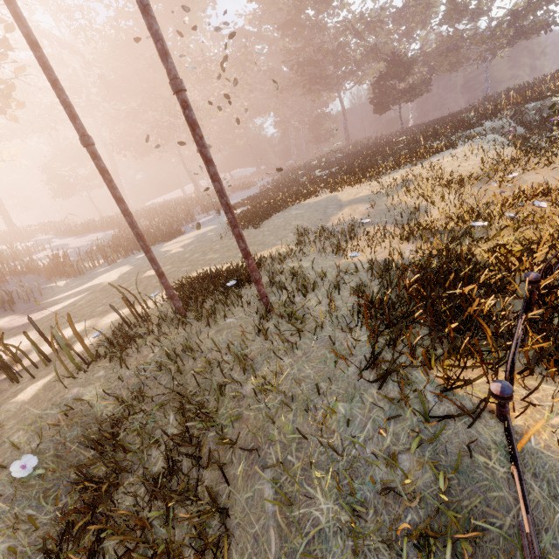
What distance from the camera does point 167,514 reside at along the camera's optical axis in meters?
3.16

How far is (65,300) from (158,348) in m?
10.2

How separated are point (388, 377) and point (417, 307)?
122 centimetres

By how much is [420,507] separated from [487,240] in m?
5.12

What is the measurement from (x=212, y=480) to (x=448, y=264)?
4.80m

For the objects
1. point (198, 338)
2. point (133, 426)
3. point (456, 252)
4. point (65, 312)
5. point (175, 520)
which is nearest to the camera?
point (175, 520)

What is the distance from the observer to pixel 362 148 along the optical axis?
33.2 m

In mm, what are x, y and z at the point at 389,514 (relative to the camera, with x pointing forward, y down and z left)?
(2525, 2127, -990)

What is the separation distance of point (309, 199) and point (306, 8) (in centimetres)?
4383

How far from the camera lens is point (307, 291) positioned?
18.3 feet

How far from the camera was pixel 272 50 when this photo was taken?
209 ft

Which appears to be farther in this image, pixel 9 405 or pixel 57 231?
pixel 57 231

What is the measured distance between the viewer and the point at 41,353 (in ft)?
22.2

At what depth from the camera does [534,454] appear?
7.44 ft

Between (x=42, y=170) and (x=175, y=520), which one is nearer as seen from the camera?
(x=175, y=520)

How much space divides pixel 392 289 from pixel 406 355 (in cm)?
135

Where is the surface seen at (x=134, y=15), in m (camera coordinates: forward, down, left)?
(47.81, -45.20, 24.73)

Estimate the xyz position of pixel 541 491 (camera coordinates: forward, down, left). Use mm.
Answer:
(2094, 1587, -1960)

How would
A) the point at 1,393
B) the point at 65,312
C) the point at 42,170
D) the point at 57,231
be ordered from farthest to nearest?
1. the point at 42,170
2. the point at 57,231
3. the point at 65,312
4. the point at 1,393

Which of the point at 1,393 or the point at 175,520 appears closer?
the point at 175,520

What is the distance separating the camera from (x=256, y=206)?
725 inches

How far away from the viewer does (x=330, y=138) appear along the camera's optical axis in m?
57.9

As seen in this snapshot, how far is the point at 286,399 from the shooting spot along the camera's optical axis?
137 inches
